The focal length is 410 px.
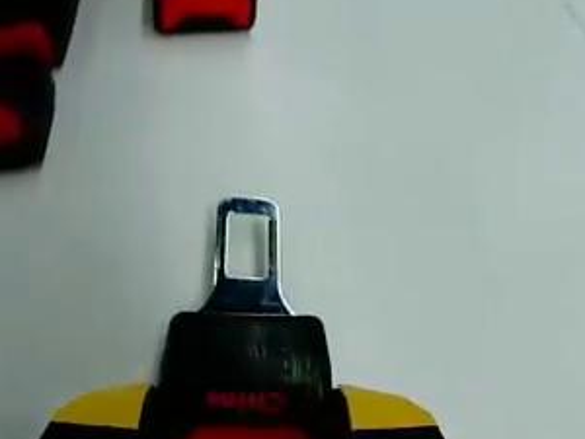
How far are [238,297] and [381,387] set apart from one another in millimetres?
64

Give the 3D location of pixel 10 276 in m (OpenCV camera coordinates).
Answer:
(-0.106, 0.024, 0.131)

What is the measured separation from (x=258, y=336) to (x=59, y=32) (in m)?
0.158

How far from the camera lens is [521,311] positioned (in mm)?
169

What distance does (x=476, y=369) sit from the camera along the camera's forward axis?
154mm

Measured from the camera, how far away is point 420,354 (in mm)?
153

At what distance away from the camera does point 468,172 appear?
0.192 m

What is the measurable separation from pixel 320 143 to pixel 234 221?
54mm

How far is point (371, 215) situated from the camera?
172 millimetres

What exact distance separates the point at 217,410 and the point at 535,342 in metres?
0.148

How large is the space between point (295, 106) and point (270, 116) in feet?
0.045

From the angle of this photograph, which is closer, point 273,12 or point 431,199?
point 431,199

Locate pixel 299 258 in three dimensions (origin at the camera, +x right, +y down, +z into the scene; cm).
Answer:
(0.3, 1.5, 15.8)

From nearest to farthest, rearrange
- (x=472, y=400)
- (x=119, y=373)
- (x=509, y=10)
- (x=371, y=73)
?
(x=119, y=373) → (x=472, y=400) → (x=371, y=73) → (x=509, y=10)

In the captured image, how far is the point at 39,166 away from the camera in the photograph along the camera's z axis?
0.492 feet

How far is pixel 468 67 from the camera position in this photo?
0.225 metres

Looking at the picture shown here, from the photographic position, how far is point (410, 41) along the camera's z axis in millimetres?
223

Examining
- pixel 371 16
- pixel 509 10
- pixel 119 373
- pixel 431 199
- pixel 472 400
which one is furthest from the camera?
pixel 509 10

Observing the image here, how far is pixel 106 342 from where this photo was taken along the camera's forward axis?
5.16 inches

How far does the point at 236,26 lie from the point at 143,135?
0.251 ft

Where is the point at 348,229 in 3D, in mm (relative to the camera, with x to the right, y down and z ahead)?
(23, 4, 167)

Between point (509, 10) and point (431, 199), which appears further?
point (509, 10)

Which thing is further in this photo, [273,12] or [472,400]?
[273,12]
